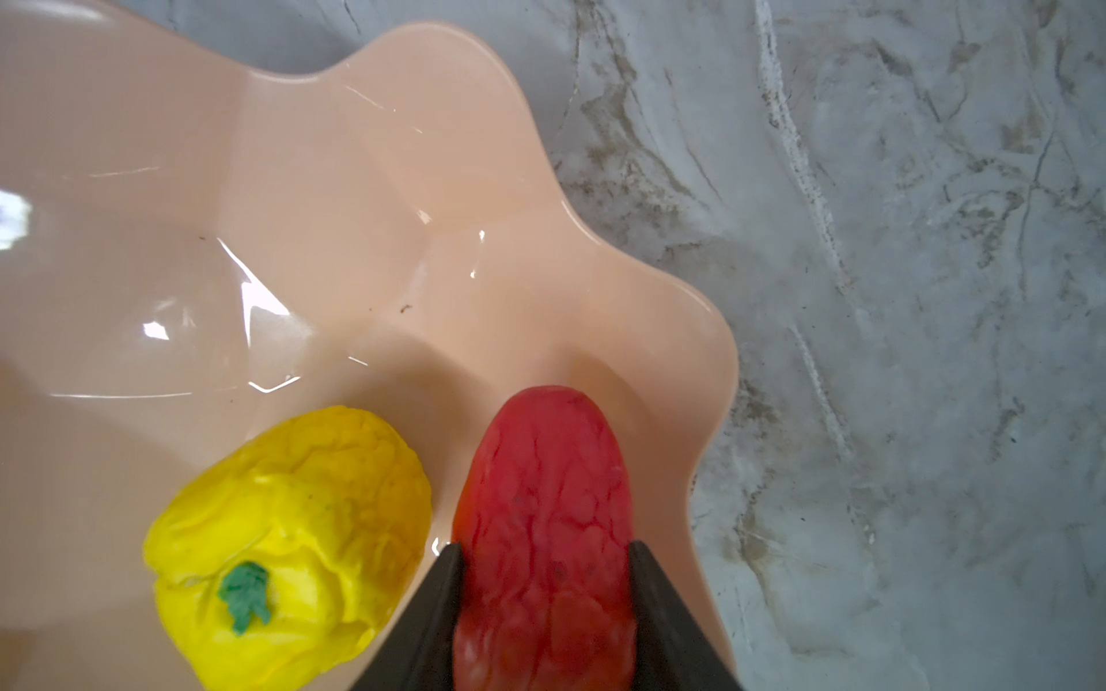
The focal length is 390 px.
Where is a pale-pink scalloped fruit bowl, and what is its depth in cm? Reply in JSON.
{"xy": [299, 209], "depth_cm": 12.3}
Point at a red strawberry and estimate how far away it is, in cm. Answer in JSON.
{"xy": [545, 478], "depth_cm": 9.0}
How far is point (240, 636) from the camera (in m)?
0.088
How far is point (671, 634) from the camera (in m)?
0.066
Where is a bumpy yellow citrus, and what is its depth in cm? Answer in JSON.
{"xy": [287, 526], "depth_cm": 9.3}
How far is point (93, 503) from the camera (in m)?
0.122
